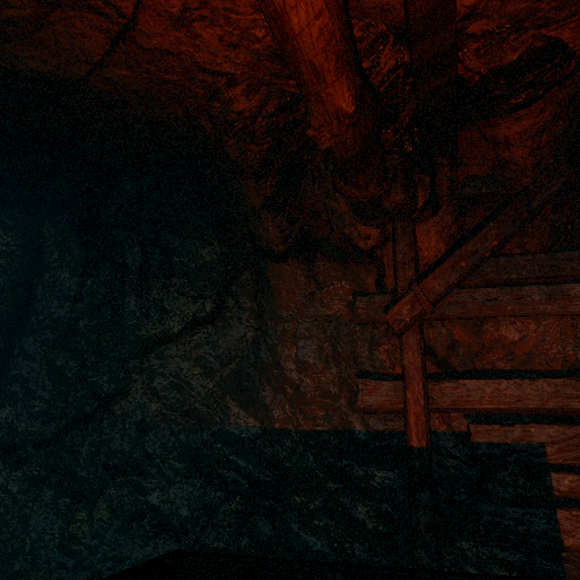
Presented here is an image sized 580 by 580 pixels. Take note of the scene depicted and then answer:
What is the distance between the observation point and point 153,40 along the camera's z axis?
9.41 feet

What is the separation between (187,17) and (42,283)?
4.27 meters

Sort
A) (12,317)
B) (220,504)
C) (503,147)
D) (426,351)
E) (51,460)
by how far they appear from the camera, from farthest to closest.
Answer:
(12,317), (51,460), (220,504), (426,351), (503,147)

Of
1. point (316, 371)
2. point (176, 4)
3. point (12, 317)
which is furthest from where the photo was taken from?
point (12, 317)

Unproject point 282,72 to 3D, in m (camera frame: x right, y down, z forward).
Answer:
(-0.06, -1.68, 3.11)

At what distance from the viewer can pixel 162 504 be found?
14.5ft

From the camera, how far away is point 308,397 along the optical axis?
3973mm

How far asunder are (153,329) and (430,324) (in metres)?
2.92

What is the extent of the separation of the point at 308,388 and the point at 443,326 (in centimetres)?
134

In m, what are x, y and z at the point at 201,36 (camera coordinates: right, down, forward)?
(-0.60, -1.76, 2.81)

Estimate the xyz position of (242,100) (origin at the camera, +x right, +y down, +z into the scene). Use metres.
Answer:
(-0.37, -1.51, 3.24)

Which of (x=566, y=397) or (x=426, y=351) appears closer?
(x=566, y=397)

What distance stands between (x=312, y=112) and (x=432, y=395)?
2.24 meters

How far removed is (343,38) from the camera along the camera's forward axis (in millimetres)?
1934

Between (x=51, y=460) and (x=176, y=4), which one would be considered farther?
(x=51, y=460)

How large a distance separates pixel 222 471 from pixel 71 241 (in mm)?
3288

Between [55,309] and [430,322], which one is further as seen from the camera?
[55,309]

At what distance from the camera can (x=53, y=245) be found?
5851mm

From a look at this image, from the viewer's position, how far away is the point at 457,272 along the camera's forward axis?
10.1 feet

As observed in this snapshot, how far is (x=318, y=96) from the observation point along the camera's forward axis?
87.6 inches

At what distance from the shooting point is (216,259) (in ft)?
15.6

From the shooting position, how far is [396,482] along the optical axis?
3.64m

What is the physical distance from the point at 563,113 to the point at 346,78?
189cm
